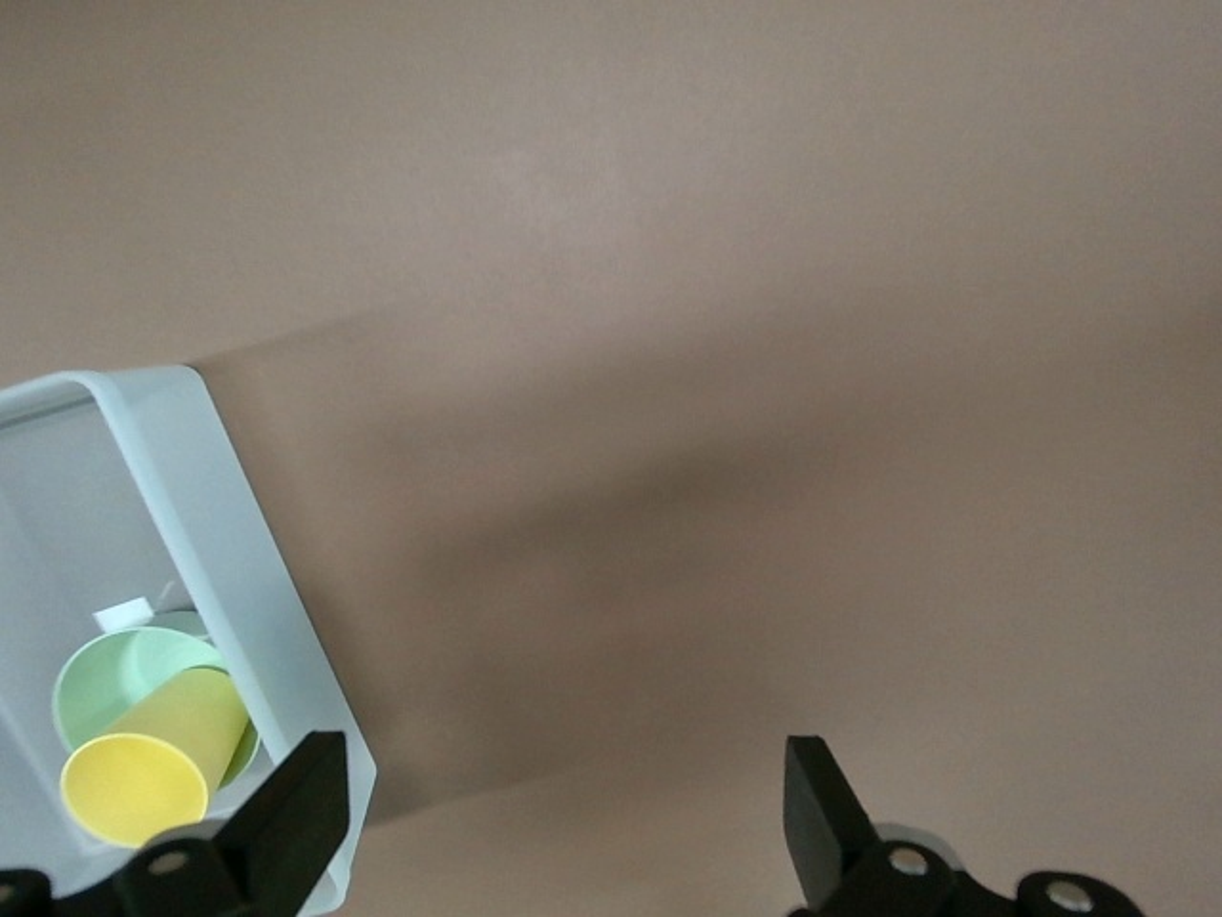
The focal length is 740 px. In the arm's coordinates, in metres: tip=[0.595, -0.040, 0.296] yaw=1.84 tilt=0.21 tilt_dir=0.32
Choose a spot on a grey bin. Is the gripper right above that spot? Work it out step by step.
Grey bin: pixel (210, 516)
Going straight down, the gripper lands at: (593, 432)
Gap right in the picture ≈ -0.190 m
Gap up in the picture ≈ -0.019 m
Picture right, in the arm's axes = (cos(yaw), sin(yaw)) = (cos(1.84), sin(1.84)) = (-0.266, 0.964)
Picture up, in the arm's axes = (-sin(yaw), cos(yaw)) = (-0.964, -0.266)
Move = gap right · picture right + gap up · picture up = -0.190 · (-0.266, 0.964) + (-0.019) · (-0.964, -0.266) = (0.069, -0.178) m
Goal = tip + move = (0.595, -0.040) + (0.069, -0.178) = (0.664, -0.218) m
Length of the move = √(0.069² + (-0.178)²) = 0.191 m
Lined up (within 0.02 m)? 0.191 ≥ 0.02, so no
